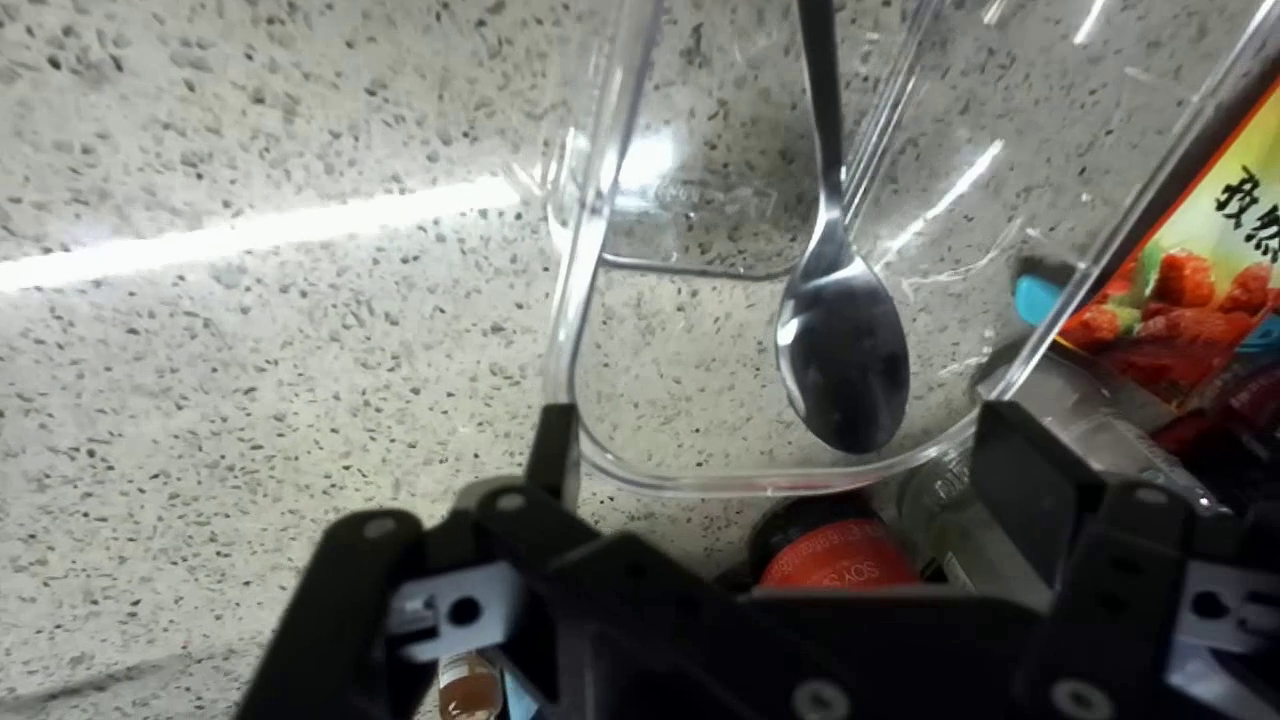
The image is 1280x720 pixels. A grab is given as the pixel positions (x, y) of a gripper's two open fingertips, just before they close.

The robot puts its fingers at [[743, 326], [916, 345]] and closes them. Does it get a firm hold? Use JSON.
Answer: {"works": true}

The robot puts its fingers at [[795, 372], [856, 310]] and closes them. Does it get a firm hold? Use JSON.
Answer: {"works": false, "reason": "too_narrow"}

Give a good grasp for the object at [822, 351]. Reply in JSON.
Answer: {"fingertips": [[747, 401], [909, 282]]}

